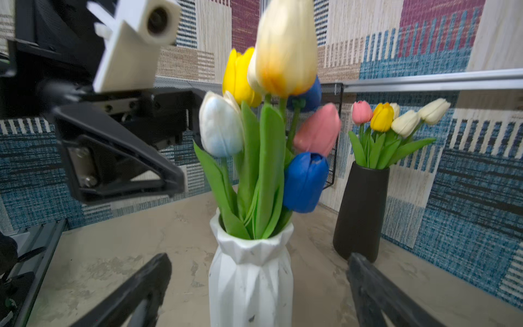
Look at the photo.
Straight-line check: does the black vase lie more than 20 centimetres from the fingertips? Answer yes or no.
yes
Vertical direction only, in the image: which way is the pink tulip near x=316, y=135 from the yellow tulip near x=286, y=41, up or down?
down
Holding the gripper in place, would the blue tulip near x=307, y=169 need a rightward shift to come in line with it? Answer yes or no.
no
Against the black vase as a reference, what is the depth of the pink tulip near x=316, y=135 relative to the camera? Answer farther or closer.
closer
